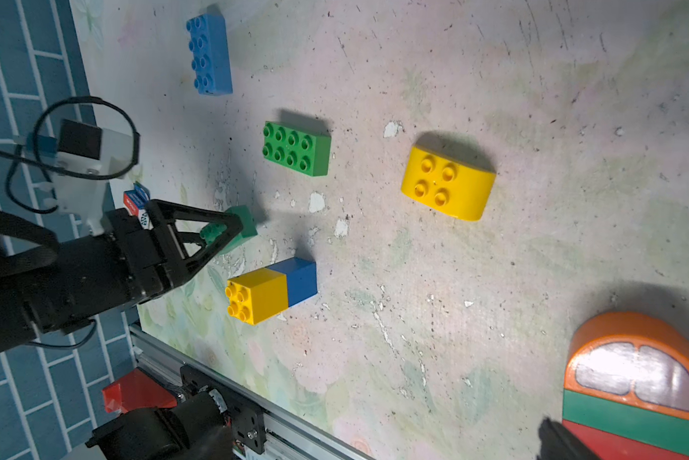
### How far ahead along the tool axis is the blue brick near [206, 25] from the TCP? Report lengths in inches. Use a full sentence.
Projected onto the approach axis, the distance from the fingertips to the blue brick near [206, 25] comes to 12.4 in.

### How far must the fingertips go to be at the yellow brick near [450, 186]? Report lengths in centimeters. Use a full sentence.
Right now, the yellow brick near [450, 186] is 16.1 cm from the gripper tips.

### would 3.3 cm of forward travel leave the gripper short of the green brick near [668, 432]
yes

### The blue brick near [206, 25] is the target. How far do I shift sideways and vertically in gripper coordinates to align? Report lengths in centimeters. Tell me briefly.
Go 16.8 cm left and 12.2 cm up.

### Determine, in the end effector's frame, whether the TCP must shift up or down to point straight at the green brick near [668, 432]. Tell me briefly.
The gripper should go down.

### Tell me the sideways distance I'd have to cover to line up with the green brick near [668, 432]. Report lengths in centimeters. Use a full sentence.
The left/right displacement of the green brick near [668, 432] relative to the tool tip is 15.0 cm right.

